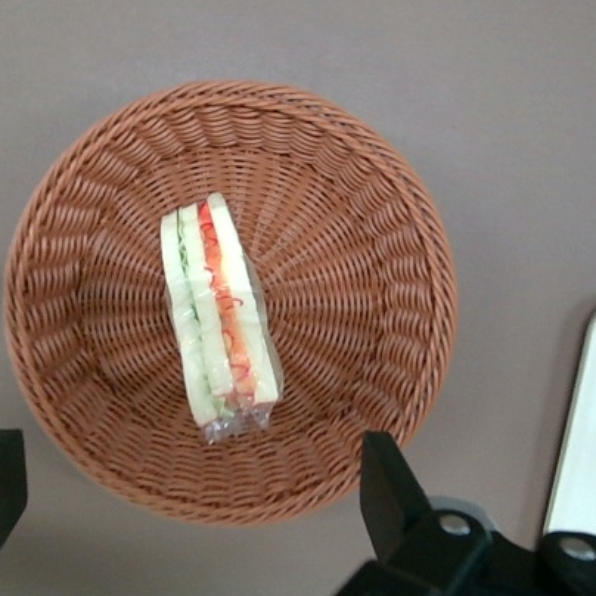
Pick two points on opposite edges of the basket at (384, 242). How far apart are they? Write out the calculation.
Physical span ≈ 28.8 cm
Opposite edges: (65, 450), (394, 150)
Span in pixels = √((394 - 65)² + (450 - 150)²) = 445 px
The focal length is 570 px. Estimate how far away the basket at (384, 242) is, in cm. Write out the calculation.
Distance = focal length · physical span / span in pixels = 570 · 28.8 / 445 = 36.9 cm
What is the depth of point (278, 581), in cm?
44.6
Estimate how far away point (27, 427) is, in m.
0.431
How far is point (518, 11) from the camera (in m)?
0.402
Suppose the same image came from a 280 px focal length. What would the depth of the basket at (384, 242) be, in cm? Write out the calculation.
Distance = focal length · physical span / span in pixels = 280 · 28.8 / 445 = 18.1 cm
